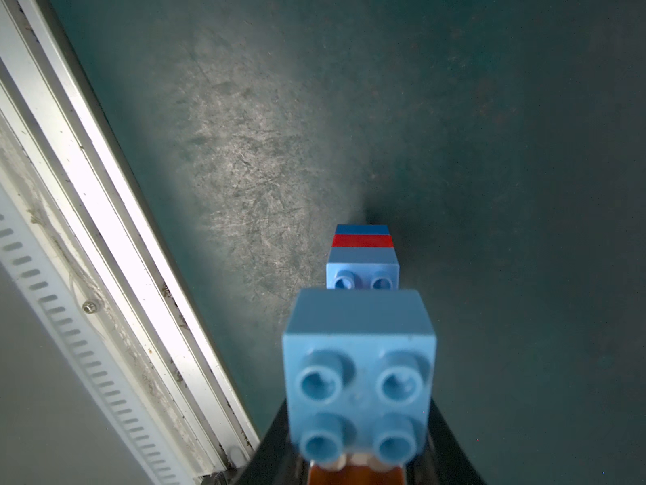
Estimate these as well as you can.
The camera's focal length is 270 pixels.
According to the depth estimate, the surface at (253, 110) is 8 inches from the camera.
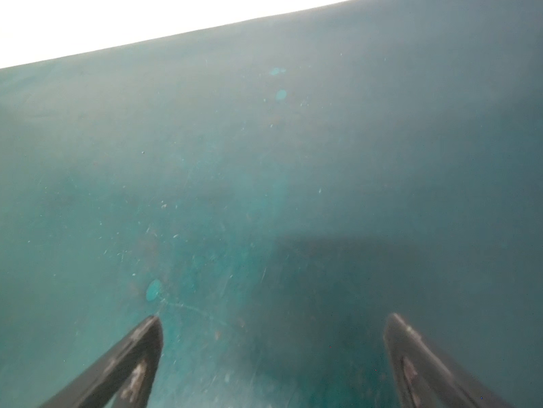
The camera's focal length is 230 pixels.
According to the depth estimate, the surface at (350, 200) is 7 inches from the camera.
